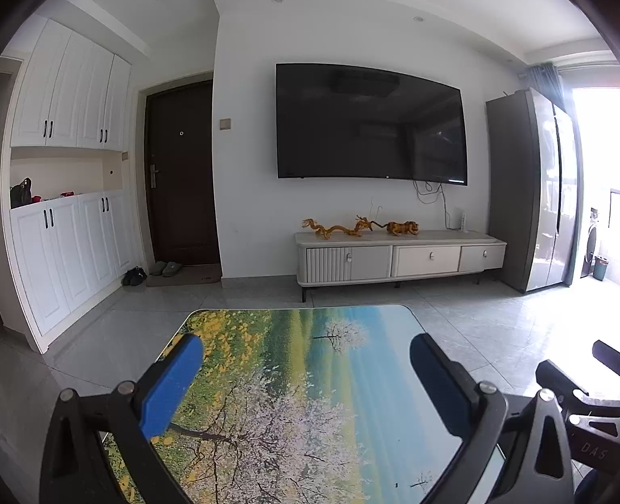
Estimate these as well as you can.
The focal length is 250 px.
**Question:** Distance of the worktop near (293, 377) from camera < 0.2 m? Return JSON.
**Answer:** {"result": false}

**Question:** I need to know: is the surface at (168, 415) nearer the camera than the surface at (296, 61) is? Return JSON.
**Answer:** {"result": true}

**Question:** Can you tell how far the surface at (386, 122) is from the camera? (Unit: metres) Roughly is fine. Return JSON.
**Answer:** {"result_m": 1.6}

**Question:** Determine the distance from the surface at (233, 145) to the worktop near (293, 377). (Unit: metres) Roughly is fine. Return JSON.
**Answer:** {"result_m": 1.7}

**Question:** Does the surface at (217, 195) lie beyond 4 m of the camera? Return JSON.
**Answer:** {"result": false}

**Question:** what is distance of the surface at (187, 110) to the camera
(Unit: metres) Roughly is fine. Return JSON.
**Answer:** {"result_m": 2.0}

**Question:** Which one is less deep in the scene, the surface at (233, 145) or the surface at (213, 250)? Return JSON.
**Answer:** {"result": "surface at (233, 145)"}

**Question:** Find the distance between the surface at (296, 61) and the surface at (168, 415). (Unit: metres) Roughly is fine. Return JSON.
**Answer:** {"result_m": 2.1}

